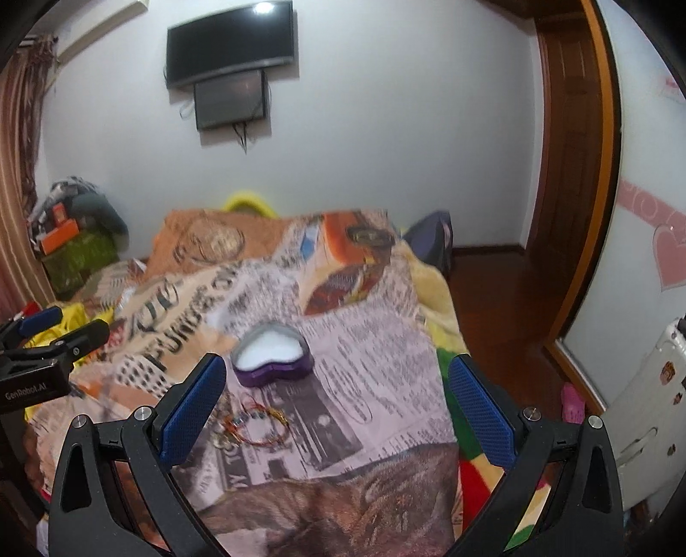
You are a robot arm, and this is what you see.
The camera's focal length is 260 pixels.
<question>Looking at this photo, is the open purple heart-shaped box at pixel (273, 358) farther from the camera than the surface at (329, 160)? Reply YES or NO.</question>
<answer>NO</answer>
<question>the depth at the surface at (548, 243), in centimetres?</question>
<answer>146.0 centimetres</answer>
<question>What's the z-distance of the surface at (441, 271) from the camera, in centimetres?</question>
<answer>143.2 centimetres</answer>
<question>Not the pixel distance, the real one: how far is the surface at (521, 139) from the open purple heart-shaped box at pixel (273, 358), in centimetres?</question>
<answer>209.9 centimetres</answer>
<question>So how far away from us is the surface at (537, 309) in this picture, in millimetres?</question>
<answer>1250 millimetres</answer>
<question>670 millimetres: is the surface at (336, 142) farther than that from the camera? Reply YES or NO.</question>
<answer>YES</answer>
